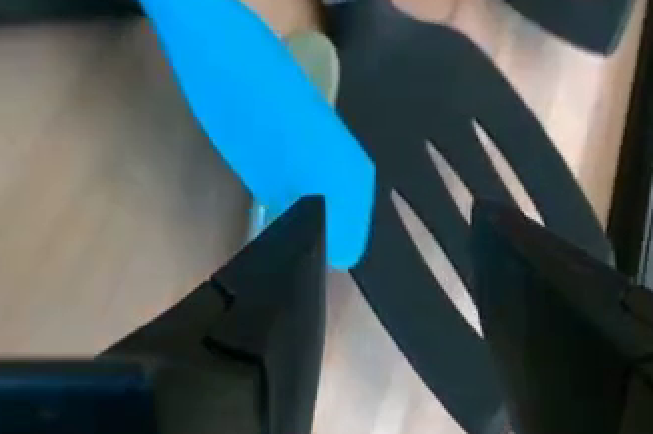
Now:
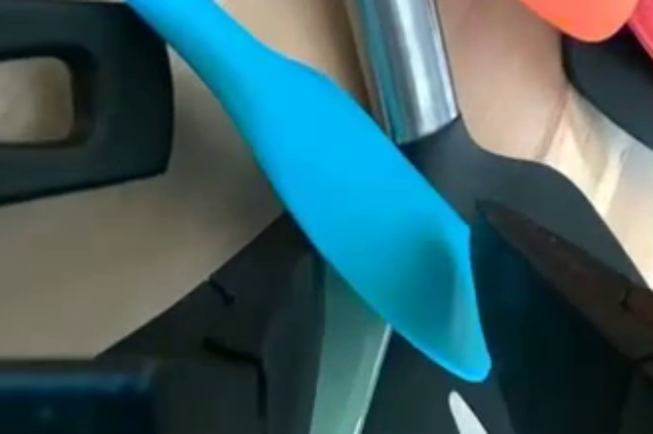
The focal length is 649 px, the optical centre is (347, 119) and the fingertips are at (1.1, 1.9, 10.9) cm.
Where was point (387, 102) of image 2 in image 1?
out of view
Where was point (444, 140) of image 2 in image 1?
[370, 2]
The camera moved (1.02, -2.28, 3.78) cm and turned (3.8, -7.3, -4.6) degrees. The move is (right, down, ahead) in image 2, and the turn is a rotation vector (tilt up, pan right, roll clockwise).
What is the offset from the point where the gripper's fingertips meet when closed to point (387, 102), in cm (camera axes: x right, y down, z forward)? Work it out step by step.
Same point in image 1: out of view, so can't triangulate
Depth ≈ 11.8 cm
Right of the camera = (x − centre x) × depth / focal length = (387 − 347) × 11.8 / 649 = 0.7 cm
Down from the camera = (y − centre y) × depth / focal length = (102 − 119) × 11.8 / 649 = -0.3 cm
Offset = (right, down, depth) − fingertips = (0.7, -0.3, 11.8) − (1.1, 1.9, 10.9) = (-0.4, -2.2, 0.9) cm
Would closing now pinch that exact spot? no
